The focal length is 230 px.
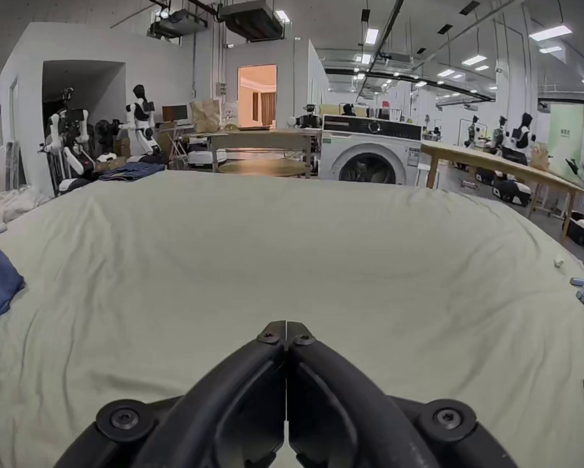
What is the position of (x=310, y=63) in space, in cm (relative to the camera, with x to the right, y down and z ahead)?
(54.0, -454.6, 513.9)

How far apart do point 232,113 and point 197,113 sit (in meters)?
0.394

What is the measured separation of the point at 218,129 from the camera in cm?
149.6

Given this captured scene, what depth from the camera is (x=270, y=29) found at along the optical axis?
4130mm

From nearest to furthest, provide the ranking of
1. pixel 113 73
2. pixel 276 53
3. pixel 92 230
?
pixel 92 230
pixel 113 73
pixel 276 53

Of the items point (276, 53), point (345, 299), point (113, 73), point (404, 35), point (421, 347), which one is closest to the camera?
point (421, 347)

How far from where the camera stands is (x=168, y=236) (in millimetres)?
445

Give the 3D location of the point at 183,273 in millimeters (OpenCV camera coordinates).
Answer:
(-172, 65, 344)

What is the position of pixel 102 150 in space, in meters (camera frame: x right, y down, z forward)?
(-3.639, -1.561, 3.298)

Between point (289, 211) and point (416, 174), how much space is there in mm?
1011

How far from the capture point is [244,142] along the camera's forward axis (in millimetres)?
1477

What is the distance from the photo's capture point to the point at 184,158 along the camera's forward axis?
3966mm

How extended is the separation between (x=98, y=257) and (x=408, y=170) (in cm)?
143.7

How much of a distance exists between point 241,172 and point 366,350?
1563 millimetres

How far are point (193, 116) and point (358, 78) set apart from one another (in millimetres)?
7296

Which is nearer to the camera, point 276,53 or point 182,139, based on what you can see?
point 182,139

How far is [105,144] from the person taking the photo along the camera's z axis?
10.573 ft

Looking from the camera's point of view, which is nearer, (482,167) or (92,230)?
(92,230)

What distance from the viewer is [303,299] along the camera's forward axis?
312mm

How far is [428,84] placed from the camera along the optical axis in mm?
5721

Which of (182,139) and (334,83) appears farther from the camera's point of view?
(334,83)

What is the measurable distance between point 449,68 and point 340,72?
3.976 meters

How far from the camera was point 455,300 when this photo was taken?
0.294 metres
